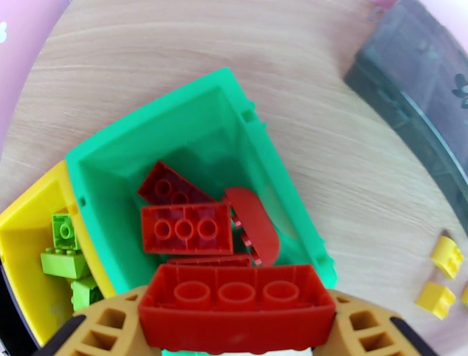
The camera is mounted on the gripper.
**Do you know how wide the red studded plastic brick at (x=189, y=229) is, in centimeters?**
My estimate is 3.2 cm.

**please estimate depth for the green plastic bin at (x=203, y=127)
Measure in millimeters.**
189 mm from the camera.

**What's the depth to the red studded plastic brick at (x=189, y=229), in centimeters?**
That's 15.7 cm.

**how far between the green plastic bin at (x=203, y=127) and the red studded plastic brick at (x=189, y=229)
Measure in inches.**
About 3.1 in, straight-line.

